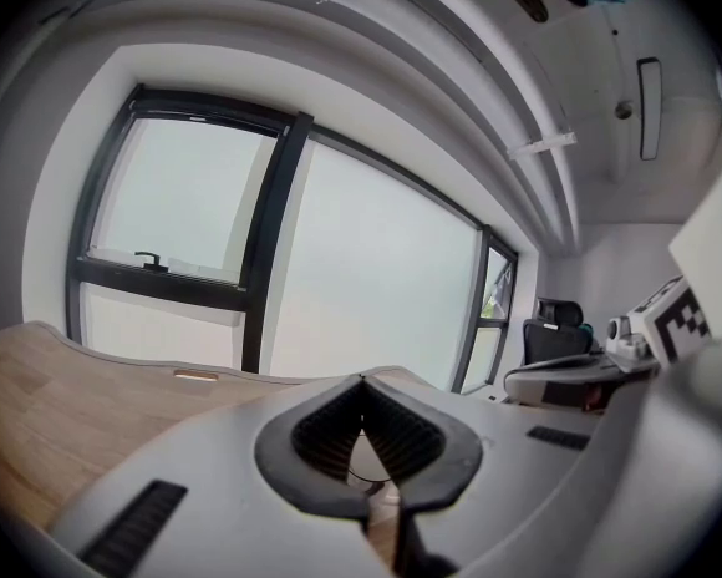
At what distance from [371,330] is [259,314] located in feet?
2.056

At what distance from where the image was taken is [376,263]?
1064 millimetres

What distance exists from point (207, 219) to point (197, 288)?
296 mm

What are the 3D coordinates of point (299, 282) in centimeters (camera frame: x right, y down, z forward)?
(-29.5, -3.2, 87.2)

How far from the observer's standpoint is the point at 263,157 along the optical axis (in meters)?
0.702

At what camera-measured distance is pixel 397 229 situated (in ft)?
3.662

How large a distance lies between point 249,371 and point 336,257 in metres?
0.672

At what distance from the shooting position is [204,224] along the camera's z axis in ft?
2.100

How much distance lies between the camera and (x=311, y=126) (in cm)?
74.7

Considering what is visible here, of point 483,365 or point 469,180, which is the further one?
point 483,365

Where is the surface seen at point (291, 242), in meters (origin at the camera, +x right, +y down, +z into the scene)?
(-0.324, -0.218, 0.834)

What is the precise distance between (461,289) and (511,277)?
1131 mm

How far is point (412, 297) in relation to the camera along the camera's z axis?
1.219m

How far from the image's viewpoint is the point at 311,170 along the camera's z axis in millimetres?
838

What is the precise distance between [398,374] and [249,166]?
1.085 m

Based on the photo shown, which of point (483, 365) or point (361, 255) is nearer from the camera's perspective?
point (361, 255)

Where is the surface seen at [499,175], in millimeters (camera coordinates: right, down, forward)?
(1061, -862, 1104)

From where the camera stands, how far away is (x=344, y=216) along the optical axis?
3.099 feet

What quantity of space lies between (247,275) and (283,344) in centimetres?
37.6

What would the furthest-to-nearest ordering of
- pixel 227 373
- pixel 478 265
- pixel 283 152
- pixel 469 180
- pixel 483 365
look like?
1. pixel 483 365
2. pixel 478 265
3. pixel 469 180
4. pixel 283 152
5. pixel 227 373

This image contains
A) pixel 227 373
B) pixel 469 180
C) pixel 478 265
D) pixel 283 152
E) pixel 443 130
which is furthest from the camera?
pixel 478 265

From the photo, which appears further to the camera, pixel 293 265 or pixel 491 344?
pixel 491 344

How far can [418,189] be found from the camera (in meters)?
1.147
